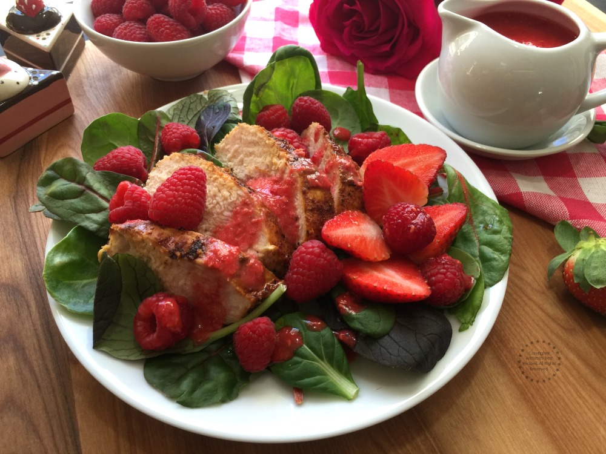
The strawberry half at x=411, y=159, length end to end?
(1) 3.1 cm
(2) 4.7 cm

2

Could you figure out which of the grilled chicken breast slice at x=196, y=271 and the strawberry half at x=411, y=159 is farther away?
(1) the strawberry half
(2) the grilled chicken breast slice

1

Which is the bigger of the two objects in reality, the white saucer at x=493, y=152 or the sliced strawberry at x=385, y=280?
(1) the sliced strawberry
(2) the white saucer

2

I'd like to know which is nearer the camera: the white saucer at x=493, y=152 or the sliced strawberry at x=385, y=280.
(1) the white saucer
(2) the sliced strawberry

2

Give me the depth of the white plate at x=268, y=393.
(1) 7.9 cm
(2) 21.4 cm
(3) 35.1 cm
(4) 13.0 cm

3

